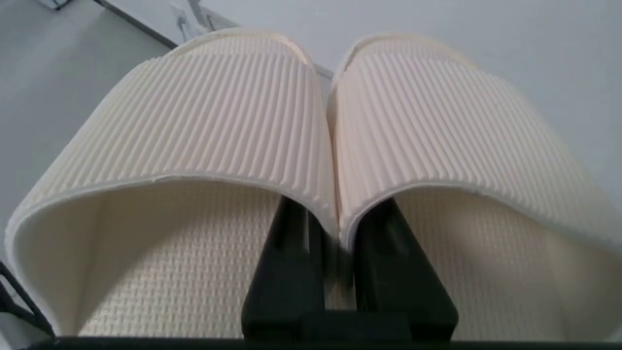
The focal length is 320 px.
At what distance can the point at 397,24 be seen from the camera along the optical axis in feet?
1.233
